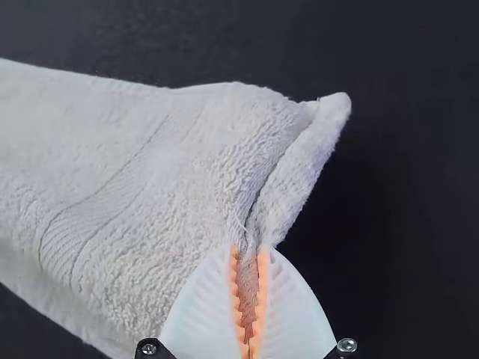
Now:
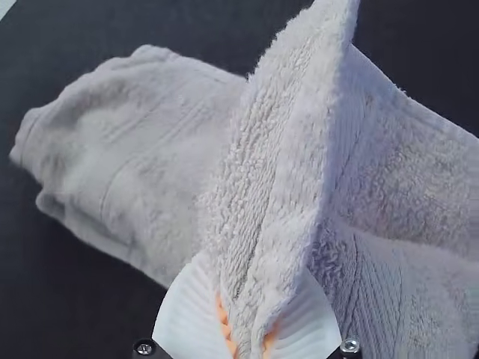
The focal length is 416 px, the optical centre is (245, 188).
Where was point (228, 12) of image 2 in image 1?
[21, 28]
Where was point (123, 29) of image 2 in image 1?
out of view
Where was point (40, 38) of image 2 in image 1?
out of view
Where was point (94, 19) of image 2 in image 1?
out of view
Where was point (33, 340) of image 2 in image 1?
out of view
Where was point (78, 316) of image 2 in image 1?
out of view
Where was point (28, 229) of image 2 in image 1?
out of view
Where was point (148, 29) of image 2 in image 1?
out of view
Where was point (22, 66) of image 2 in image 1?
out of view
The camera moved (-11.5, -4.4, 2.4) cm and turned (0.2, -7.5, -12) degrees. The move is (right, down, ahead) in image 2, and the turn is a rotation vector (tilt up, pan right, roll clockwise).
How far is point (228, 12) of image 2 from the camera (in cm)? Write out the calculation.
In image 1: (21, 28)
Lens distortion: too large to triangulate
Estimated depth ≈ 28.7 cm
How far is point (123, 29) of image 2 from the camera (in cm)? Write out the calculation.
In image 1: out of view, so can't triangulate
Estimated depth ≈ 31.8 cm
